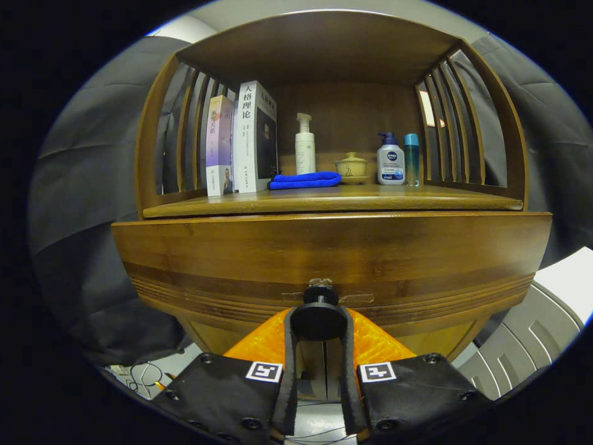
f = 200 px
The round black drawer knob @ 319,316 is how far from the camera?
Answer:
Approx. 12.0 centimetres
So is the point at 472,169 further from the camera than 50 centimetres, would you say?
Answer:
No
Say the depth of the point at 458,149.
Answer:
Approx. 28.3 centimetres
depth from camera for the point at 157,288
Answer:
Approx. 21.6 centimetres
